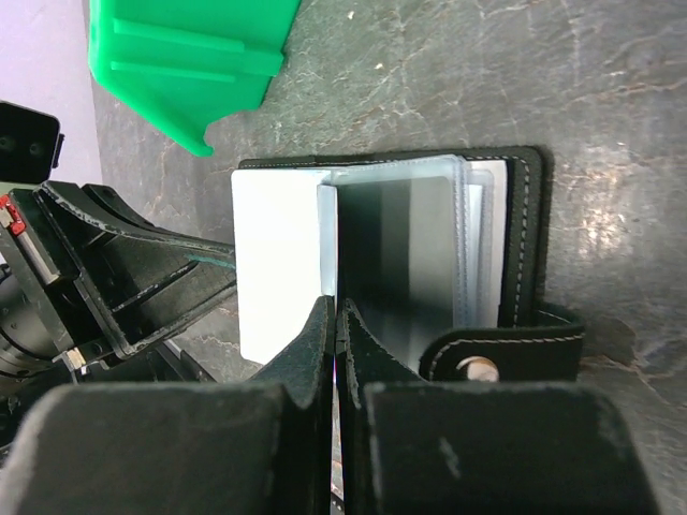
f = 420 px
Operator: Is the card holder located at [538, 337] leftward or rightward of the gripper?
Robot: right
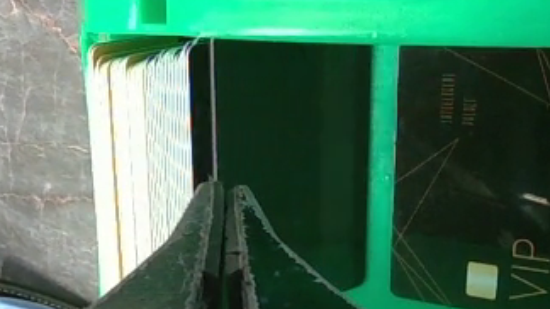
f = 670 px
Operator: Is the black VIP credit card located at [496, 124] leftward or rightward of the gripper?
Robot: right
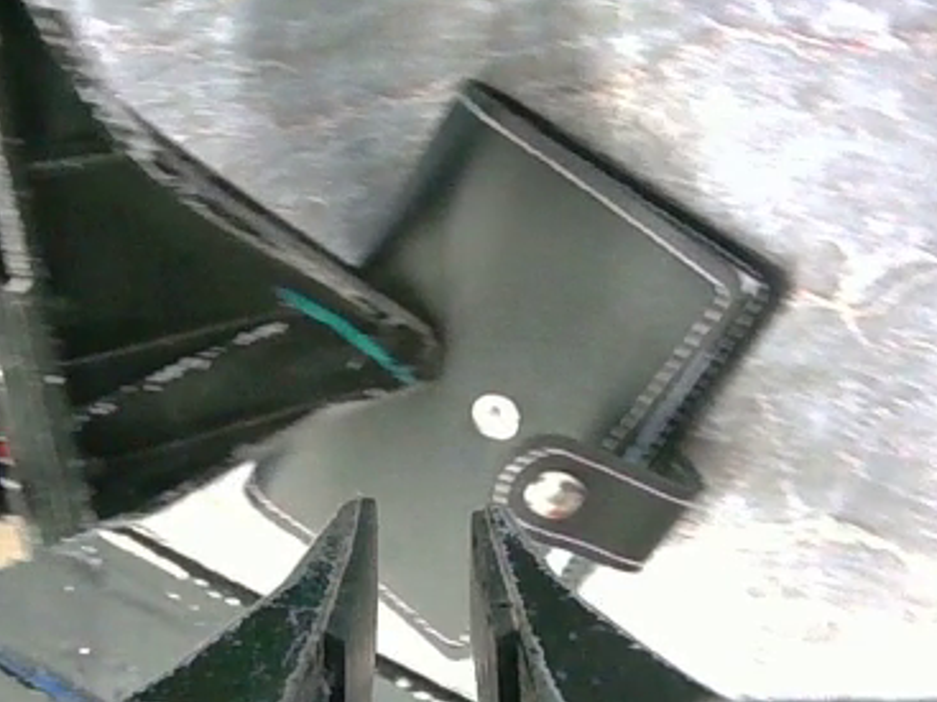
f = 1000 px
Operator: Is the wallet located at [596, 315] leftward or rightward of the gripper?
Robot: right
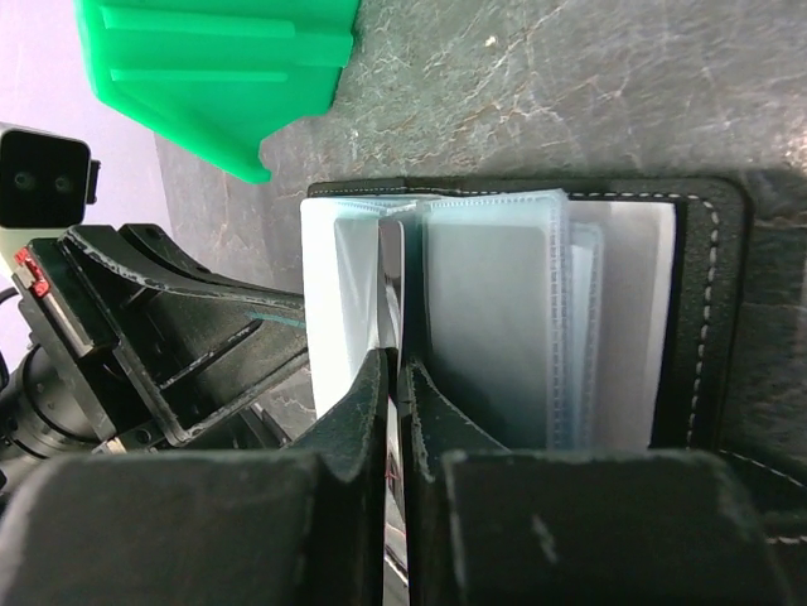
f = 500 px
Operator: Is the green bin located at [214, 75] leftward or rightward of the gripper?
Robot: left
